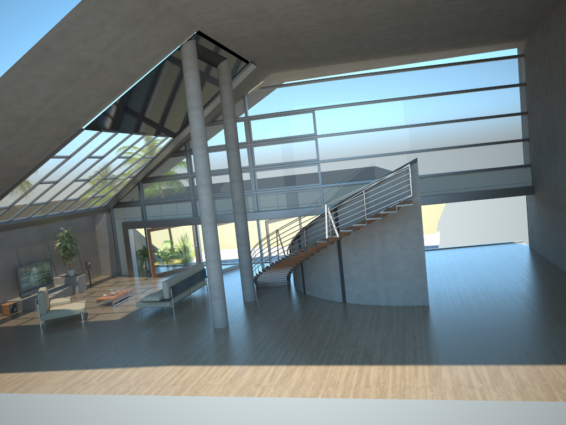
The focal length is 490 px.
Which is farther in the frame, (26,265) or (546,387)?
(26,265)

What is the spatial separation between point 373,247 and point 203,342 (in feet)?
15.6

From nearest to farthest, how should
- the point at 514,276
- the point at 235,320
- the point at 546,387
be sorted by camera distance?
the point at 546,387, the point at 235,320, the point at 514,276

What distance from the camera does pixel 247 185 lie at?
18145 millimetres

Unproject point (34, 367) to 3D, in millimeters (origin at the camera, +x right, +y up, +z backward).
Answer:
(-5385, -3360, -10623)

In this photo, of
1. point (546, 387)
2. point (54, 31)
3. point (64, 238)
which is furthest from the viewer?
point (64, 238)

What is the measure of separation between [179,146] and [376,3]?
10117 millimetres

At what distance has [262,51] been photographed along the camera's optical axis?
1403 cm

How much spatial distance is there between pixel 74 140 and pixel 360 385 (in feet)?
30.7

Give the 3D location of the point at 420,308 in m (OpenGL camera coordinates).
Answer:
(3.34, -2.33, -11.93)

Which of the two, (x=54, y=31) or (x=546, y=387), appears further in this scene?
(x=54, y=31)

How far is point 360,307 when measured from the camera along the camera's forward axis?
1255 cm

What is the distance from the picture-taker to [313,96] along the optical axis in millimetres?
17318

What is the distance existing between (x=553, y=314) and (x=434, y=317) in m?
2.47

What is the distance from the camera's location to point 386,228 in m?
12.2

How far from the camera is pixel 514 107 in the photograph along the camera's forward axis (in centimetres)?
1679

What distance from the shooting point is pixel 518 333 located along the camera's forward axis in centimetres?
965

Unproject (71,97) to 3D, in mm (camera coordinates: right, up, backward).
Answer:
(-4633, 2507, -10713)

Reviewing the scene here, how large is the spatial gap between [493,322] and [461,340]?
1264 mm

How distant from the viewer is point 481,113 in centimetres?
1687

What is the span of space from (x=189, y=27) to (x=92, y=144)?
181 inches

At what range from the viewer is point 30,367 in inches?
419

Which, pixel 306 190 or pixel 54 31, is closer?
pixel 54 31
